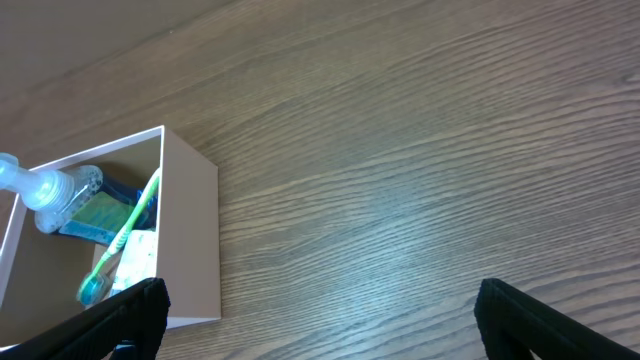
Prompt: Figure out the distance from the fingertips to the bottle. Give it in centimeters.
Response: 33.5 cm

